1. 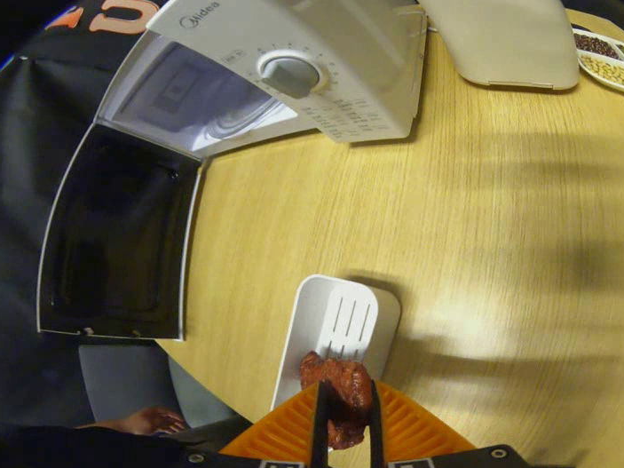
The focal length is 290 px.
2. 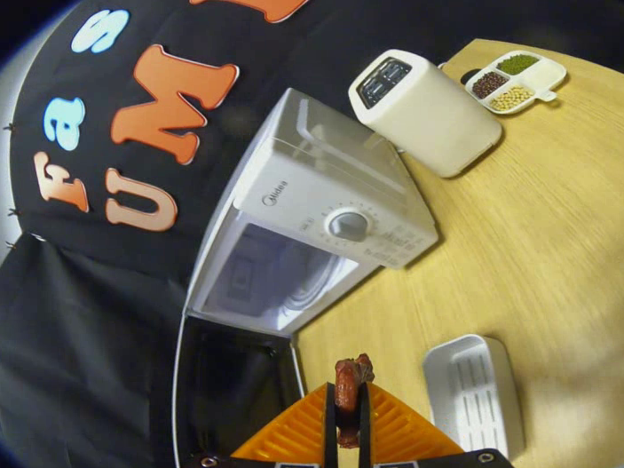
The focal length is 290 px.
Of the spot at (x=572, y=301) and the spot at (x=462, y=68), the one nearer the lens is the spot at (x=572, y=301).
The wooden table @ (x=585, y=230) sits 18.0 cm from the camera.
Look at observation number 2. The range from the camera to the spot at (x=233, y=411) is 35.2 cm.
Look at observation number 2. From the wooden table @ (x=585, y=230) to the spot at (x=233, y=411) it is 52.4 cm.
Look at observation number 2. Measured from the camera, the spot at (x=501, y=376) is 17.5 cm away.
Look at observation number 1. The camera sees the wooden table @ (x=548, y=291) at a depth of 14.7 cm.
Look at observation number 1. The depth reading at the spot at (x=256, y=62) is 16.6 cm.
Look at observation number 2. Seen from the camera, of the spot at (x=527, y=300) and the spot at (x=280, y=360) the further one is the spot at (x=280, y=360).
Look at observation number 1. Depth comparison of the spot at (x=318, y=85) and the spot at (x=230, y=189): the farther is the spot at (x=230, y=189).
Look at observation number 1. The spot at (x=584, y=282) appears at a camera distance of 13.1 cm.
